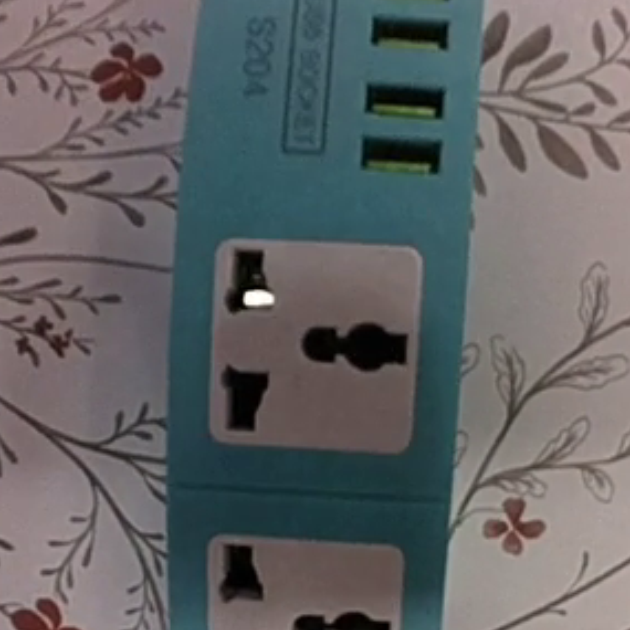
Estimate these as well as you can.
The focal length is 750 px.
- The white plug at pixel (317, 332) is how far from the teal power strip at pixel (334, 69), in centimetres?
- Around 4.4 centimetres, point to point.
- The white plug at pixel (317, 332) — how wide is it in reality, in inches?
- 1.3 inches or so.
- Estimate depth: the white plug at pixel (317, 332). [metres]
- The camera is 0.120 metres from the white plug at pixel (317, 332).
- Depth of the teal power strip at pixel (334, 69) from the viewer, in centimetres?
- The camera is 11.4 centimetres from the teal power strip at pixel (334, 69).
